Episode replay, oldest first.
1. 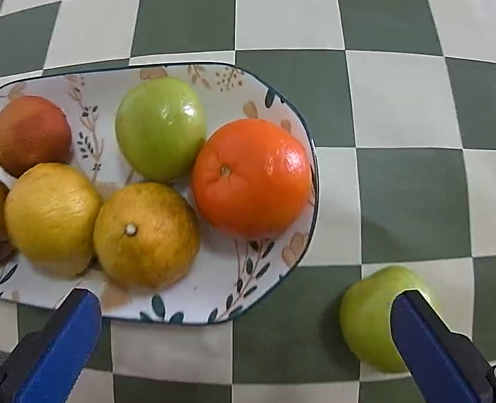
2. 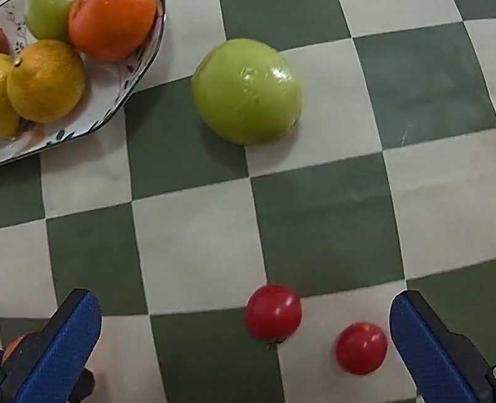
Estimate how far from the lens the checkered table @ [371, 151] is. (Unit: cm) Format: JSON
{"estimate_cm": 21.0}
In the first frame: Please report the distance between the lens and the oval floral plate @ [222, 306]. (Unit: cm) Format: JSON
{"estimate_cm": 20.3}
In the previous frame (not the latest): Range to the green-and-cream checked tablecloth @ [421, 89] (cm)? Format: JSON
{"estimate_cm": 24.3}
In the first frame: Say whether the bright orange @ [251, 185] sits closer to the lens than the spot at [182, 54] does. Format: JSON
{"estimate": true}
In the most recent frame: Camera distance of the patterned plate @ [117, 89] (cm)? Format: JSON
{"estimate_cm": 23.7}
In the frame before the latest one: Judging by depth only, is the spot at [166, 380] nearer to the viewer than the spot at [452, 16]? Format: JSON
{"estimate": true}
